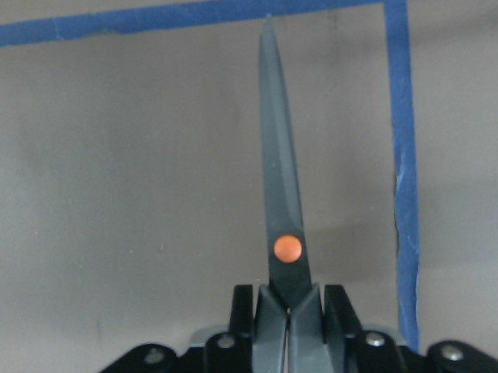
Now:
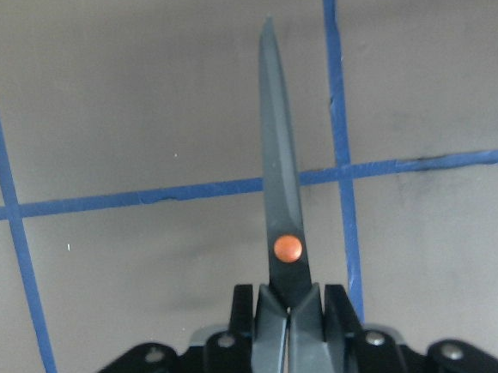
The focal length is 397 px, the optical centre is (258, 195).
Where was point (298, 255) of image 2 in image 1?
moved
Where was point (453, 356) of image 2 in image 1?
on the gripper
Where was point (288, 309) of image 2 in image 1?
moved
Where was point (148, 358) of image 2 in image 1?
on the gripper
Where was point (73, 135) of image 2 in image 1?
out of view
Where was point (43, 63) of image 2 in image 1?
out of view
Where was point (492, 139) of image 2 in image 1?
out of view
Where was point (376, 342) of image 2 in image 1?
on the gripper
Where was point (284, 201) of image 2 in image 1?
moved
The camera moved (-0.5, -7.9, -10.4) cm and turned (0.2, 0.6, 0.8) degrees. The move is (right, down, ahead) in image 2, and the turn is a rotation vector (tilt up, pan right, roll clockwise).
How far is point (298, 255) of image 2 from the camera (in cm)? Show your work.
In image 1: it moved, so can't triangulate
Estimated depth ≈ 14.4 cm
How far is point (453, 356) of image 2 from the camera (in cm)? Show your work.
In image 1: it moves with the camera, so can't triangulate
Estimated depth ≈ 10.6 cm
